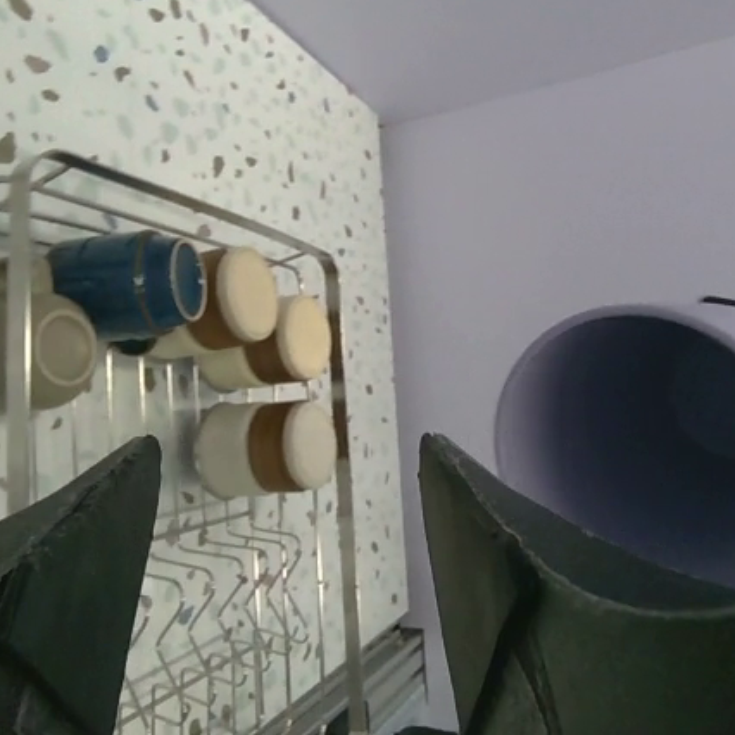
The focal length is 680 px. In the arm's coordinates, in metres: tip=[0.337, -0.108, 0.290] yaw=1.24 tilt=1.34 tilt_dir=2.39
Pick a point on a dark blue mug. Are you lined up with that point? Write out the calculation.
Dark blue mug: pixel (138, 283)
Spot straight below the gripper: left of the image
Gap right in the image ≈ 0.134 m
Gap up in the image ≈ 0.106 m
Image right, in the arm's axes = (cos(yaw), sin(yaw)) = (cos(1.24), sin(1.24)) = (0.325, 0.946)
Image up, in the arm's axes = (-sin(yaw), cos(yaw)) = (-0.946, 0.325)
Move = gap right × image right + gap up × image up = 0.134 × (0.325, 0.946) + 0.106 × (-0.946, 0.325) = (-0.057, 0.161) m
New position = tip + move = (0.337, -0.108) + (-0.057, 0.161) = (0.280, 0.053) m
Distance to move = √((-0.057)² + 0.161²) = 0.171 m
Lined up (within 0.02 m)? 0.171 ≥ 0.02, so no
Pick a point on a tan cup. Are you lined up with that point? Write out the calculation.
Tan cup: pixel (254, 447)
Spot straight below the gripper: left of the image
Gap right in the image ≈ 0.277 m
Gap up in the image ≈ 0.028 m
Image right, in the arm's axes = (cos(yaw), sin(yaw)) = (cos(1.24), sin(1.24)) = (0.325, 0.946)
Image up, in the arm's axes = (-sin(yaw), cos(yaw)) = (-0.946, 0.325)
Move = gap right × image right + gap up × image up = 0.277 × (0.325, 0.946) + 0.028 × (-0.946, 0.325) = (0.064, 0.271) m
New position = tip + move = (0.337, -0.108) + (0.064, 0.271) = (0.401, 0.163) m
Distance to move = √(0.064² + 0.271²) = 0.278 m
Lined up (within 0.02 m)? 0.278 ≥ 0.02, so no
